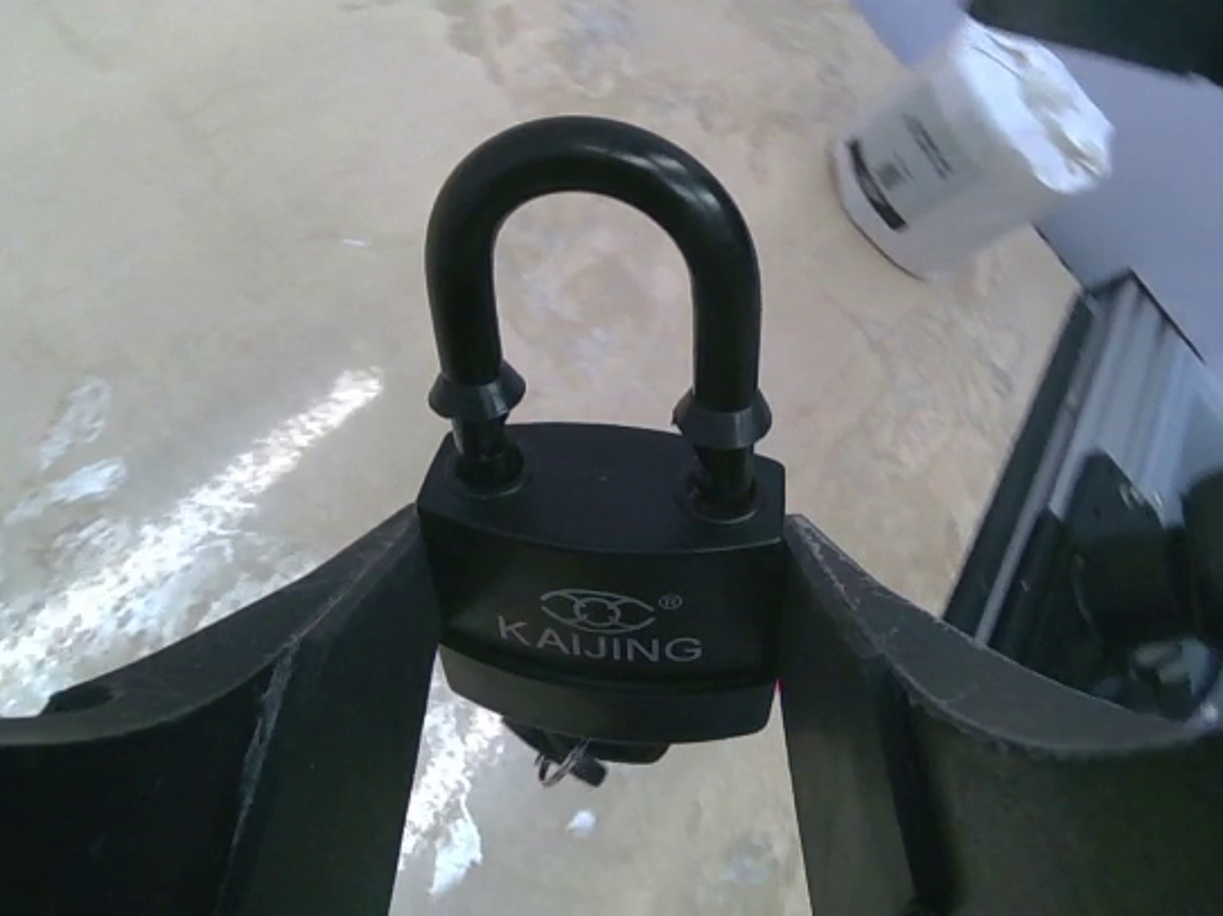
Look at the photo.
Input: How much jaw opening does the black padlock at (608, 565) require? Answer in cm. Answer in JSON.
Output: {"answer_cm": 4.3}
